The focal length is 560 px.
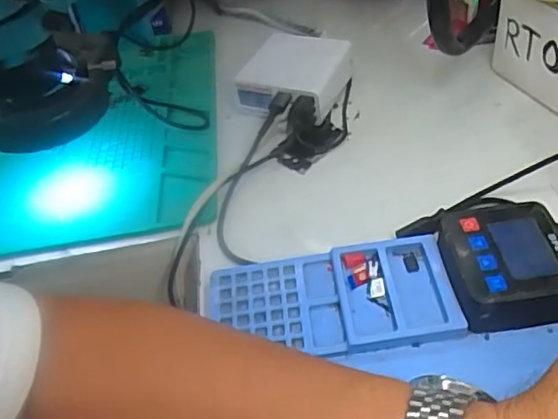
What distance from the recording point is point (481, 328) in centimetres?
33.3

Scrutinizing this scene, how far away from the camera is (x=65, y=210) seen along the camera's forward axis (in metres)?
0.475

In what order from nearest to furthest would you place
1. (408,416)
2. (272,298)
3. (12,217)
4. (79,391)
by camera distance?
(408,416) → (79,391) → (272,298) → (12,217)

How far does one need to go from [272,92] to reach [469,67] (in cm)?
20.0

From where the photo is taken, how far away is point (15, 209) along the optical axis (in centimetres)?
48.0

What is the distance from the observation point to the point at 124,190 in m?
0.473

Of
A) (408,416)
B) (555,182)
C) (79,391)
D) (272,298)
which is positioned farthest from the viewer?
(555,182)

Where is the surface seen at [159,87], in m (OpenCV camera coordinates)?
(-0.126, -0.130, 0.592)

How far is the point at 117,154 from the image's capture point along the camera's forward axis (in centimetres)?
50.7

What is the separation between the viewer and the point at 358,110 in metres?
0.516

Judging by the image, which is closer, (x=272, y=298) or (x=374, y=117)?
(x=272, y=298)

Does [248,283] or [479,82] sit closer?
[248,283]

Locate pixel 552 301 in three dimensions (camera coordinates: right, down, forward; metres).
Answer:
(0.152, 0.050, 0.315)

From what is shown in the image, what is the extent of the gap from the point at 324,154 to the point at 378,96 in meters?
0.103

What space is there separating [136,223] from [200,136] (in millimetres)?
108

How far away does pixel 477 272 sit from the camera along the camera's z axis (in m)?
0.328

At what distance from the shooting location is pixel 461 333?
334mm

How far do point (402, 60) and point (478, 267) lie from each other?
0.316 metres

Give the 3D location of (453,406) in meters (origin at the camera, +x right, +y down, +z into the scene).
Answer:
(0.069, 0.077, 0.231)

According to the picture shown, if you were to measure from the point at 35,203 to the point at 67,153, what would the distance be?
0.195 ft

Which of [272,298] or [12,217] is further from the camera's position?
[12,217]

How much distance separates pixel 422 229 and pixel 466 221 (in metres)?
0.036

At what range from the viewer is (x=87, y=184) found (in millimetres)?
488
